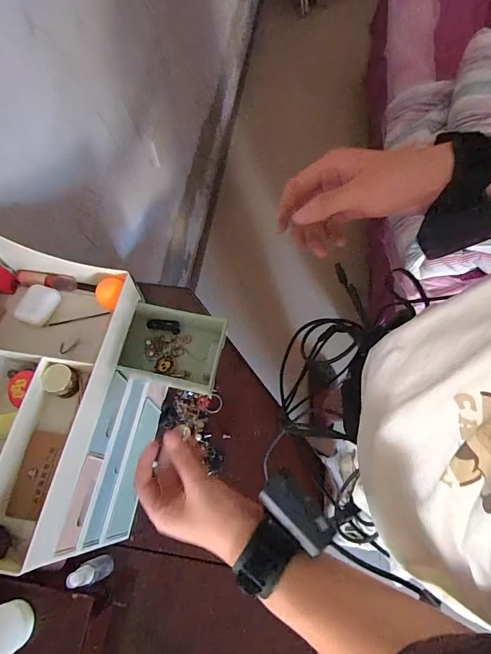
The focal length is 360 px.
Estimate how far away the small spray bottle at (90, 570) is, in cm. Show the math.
Edge pixels: (65, 583), (114, 562)
Physical size ~ 7.7 cm
Size in pixels = sqrt((114 - 65)**2 + (583 - 562)**2) = 53 px
Distance = focal length * physical size / size in pixels = 360 * 7.7 / 53 = 52.3 cm
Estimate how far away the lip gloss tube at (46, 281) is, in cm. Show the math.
Edge pixels: (16, 277), (77, 285)
Physical size ~ 8.3 cm
Size in pixels = sqrt((77 - 16)**2 + (285 - 277)**2) = 62 px
Distance = focal length * physical size / size in pixels = 360 * 8.3 / 62 = 48.2 cm
